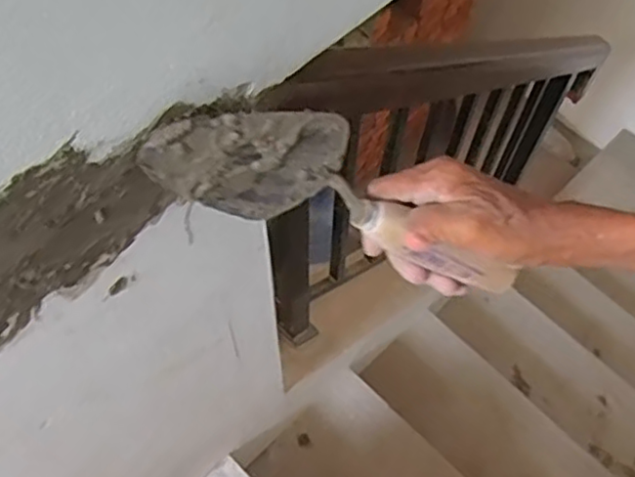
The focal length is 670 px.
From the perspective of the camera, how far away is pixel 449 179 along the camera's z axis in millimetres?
421

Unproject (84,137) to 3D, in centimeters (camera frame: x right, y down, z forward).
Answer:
(-11.4, -4.9, 32.5)

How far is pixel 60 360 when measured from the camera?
0.443m

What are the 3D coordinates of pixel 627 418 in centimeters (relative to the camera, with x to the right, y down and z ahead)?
(69.7, 40.5, 149.7)

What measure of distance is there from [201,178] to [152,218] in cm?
5.7

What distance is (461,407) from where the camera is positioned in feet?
4.445

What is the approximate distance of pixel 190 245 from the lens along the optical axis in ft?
1.552

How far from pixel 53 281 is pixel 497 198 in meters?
0.269

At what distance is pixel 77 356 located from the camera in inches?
18.01

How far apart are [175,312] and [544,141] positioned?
7.902ft

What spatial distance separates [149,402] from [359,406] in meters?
0.624

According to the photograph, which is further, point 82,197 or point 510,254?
point 510,254

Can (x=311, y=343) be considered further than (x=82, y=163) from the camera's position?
Yes

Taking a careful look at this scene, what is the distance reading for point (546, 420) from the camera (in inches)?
53.08

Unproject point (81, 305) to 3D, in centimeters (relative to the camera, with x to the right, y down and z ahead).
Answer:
(-14.9, 4.2, 42.0)

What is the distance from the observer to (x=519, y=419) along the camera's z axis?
1.350 meters

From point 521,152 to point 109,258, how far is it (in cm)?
110.5

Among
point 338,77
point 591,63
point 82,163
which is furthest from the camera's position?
point 591,63

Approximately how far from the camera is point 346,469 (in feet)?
3.737

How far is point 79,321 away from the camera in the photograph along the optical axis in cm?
43.0

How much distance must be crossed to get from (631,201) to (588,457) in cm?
117.4

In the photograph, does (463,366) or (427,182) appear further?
(463,366)

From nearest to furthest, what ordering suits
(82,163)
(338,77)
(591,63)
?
(82,163)
(338,77)
(591,63)
